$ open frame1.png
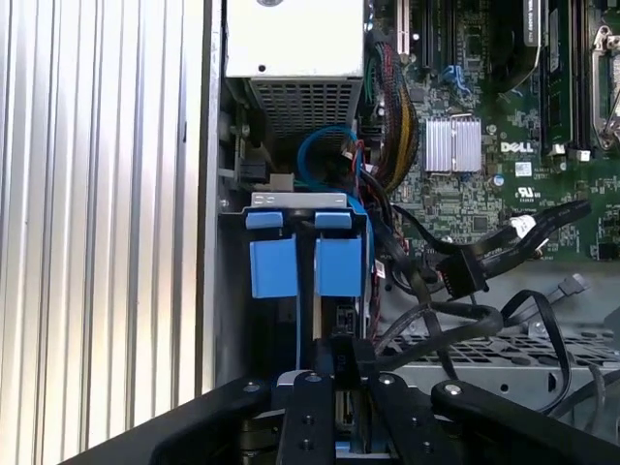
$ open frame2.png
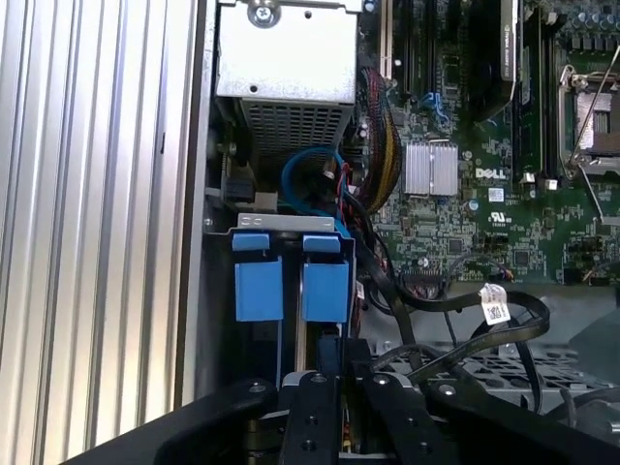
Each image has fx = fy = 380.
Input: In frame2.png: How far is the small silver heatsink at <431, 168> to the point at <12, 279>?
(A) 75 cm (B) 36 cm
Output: B
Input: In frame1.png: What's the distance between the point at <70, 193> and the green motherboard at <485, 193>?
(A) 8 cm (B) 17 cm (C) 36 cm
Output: C
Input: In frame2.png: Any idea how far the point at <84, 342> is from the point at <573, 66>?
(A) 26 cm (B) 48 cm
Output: B
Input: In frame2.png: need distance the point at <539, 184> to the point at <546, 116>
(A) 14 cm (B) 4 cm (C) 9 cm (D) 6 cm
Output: D
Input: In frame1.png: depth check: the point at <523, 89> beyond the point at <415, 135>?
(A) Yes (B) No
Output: A
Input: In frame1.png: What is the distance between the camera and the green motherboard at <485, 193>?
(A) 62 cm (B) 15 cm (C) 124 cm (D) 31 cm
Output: D
